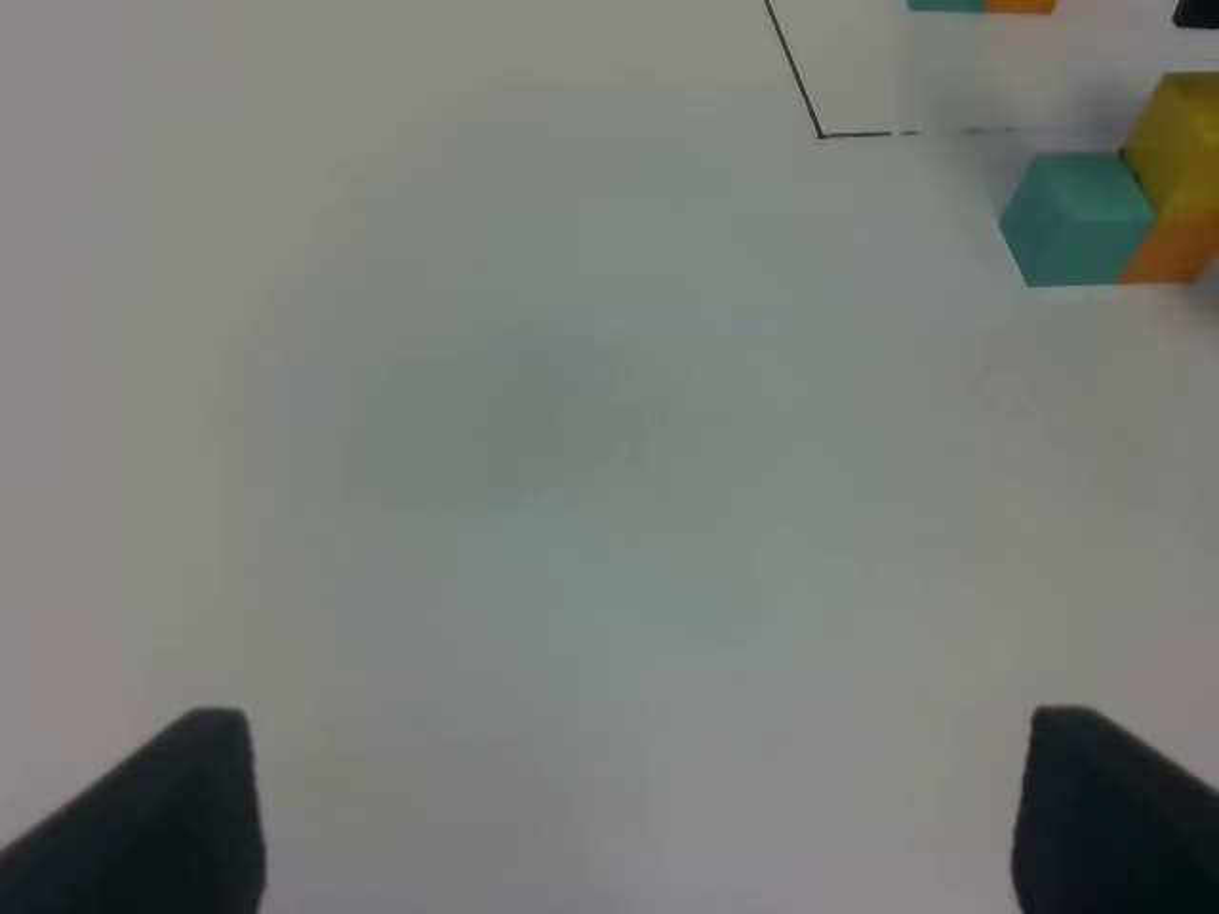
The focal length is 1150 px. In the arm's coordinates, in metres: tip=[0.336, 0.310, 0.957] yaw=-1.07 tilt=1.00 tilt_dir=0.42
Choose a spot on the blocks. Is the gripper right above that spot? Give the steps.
Blocks: at (1075, 218)
Spot straight below the gripper: below the image
Gap right in the image: about 0.207 m
Gap up in the image: about 0.298 m
Image right, in the arm's axes = (cos(yaw), sin(yaw)) = (cos(-1.07), sin(-1.07)) = (0.480, -0.877)
Image up, in the arm's axes = (-sin(yaw), cos(yaw)) = (0.877, 0.480)
Move = gap right * image right + gap up * image up = 0.207 * (0.480, -0.877) + 0.298 * (0.877, 0.480) = (0.361, -0.038) m
Goal = tip + move = (0.336, 0.310) + (0.361, -0.038) = (0.697, 0.272) m
Distance to move = sqrt(0.361^2 + (-0.038)^2) = 0.363 m
Lined up (within 0.02 m)? 0.363 >= 0.02, so no
